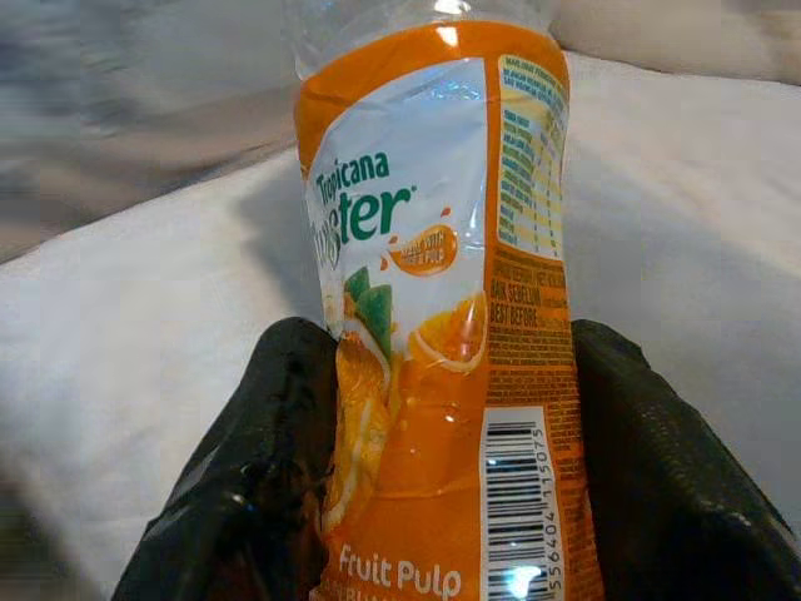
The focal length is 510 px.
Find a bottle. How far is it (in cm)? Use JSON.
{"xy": [439, 314], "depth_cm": 7.2}
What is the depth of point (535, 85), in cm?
8.2
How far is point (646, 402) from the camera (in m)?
0.071
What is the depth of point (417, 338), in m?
0.073
